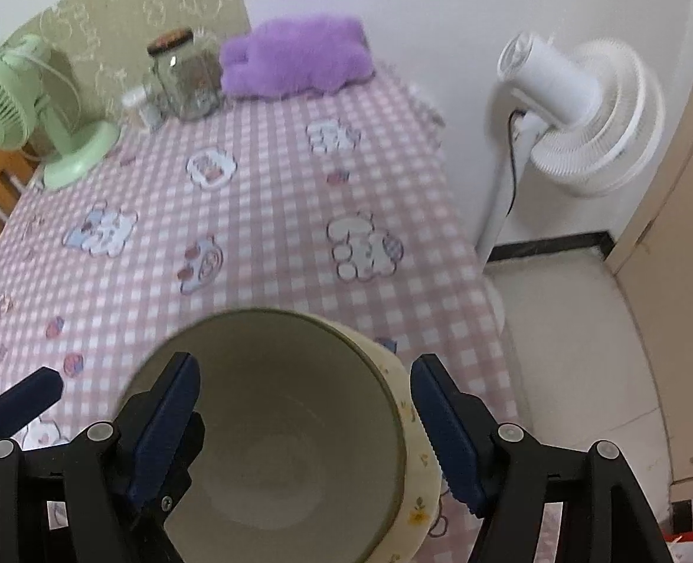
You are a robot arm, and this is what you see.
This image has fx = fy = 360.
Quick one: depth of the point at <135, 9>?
0.386 m

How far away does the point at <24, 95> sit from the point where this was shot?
0.296 m

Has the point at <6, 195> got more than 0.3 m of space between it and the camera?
Yes

